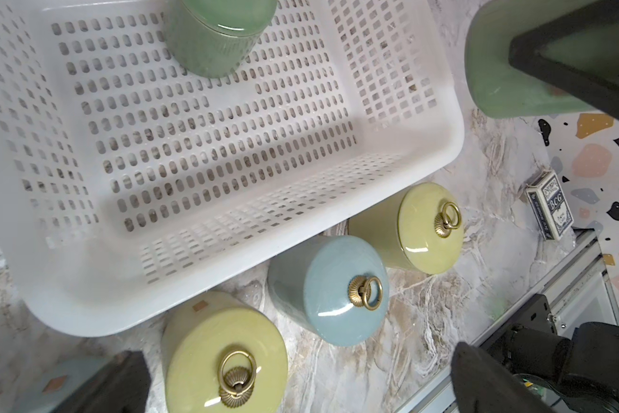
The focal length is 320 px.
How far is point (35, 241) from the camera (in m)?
0.17
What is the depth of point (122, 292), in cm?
17.6
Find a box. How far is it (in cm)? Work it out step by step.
Location: (550, 205)
Edge pixels: (537, 176), (562, 234)
Size in pixels = √((562 − 537)² + (234 − 176)²) = 63 px
Actual size ≈ 9.6 cm
Depth = focal length × actual size / size in pixels = 320 × 9.6 / 63 = 48.8 cm
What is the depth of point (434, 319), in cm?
39.4
